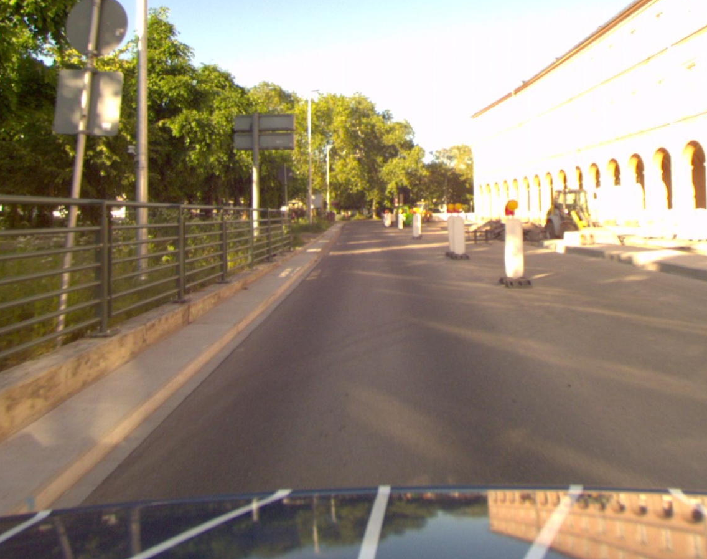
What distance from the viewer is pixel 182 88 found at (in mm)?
24010

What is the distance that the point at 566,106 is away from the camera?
145 feet

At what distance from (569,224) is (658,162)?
13355mm

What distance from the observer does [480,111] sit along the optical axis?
67427mm

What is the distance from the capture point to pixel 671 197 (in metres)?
35.4

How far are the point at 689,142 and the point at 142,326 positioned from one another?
29.9 m

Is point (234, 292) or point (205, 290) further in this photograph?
point (234, 292)

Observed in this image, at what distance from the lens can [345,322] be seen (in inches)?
322

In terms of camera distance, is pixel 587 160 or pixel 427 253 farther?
pixel 587 160

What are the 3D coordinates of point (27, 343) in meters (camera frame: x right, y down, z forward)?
(-2.63, 0.49, 4.86)

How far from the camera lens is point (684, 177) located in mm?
28776

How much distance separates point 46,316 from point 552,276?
9.60 meters

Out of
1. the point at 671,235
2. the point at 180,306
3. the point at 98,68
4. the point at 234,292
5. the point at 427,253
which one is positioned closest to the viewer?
the point at 98,68

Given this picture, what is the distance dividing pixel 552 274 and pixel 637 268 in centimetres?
194

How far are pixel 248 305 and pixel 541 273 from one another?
22.4ft

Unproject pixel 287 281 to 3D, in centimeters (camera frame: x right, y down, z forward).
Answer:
(-130, 0, 1165)

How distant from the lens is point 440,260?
16.1 meters

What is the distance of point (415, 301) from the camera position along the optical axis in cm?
958

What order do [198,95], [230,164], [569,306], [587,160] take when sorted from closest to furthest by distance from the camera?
[569,306] < [198,95] < [230,164] < [587,160]

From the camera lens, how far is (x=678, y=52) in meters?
28.0

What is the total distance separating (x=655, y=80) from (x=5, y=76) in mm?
31424

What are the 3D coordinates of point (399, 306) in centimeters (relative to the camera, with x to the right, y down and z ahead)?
(76, 39, 916)

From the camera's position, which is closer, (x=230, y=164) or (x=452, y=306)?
(x=452, y=306)
